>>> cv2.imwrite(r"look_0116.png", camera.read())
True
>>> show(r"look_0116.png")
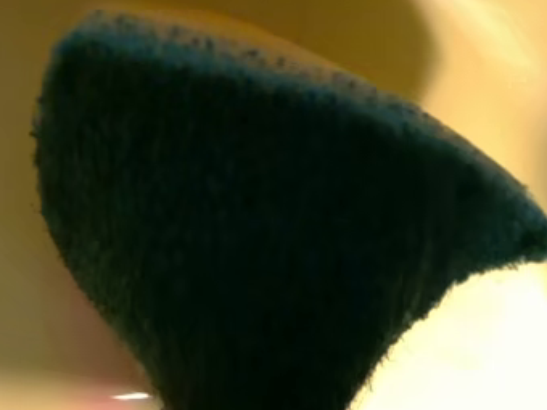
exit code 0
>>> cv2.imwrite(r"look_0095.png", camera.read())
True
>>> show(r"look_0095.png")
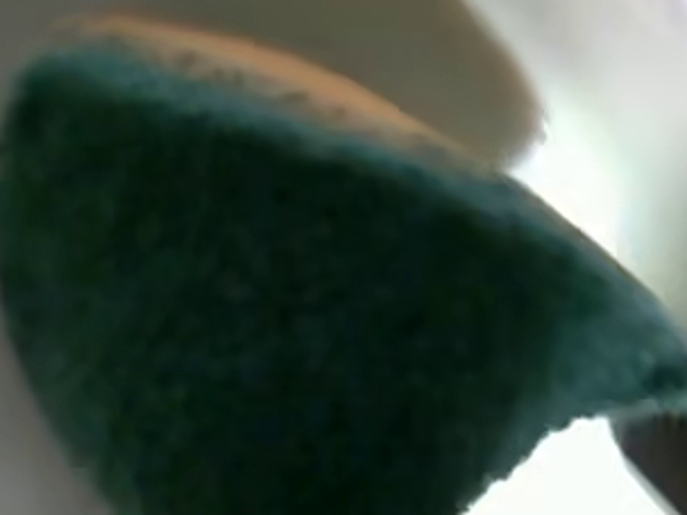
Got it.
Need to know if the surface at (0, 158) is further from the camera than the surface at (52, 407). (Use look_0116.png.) Nope.
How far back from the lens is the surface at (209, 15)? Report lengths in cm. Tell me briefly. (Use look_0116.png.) Maybe 8.3 cm.
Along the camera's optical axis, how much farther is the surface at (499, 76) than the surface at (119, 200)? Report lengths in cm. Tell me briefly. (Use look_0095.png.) Something like 2.5 cm.
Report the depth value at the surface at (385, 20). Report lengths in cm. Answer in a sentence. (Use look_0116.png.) It's about 9.2 cm away.
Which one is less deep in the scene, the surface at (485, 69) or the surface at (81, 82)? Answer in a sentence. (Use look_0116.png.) It's the surface at (81, 82).
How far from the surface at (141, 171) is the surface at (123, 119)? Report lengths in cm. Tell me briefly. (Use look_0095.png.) roughly 0.6 cm
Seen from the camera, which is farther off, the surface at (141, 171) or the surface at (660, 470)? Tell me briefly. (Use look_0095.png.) Probably the surface at (660, 470).
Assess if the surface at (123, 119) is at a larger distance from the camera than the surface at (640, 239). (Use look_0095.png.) Nope.
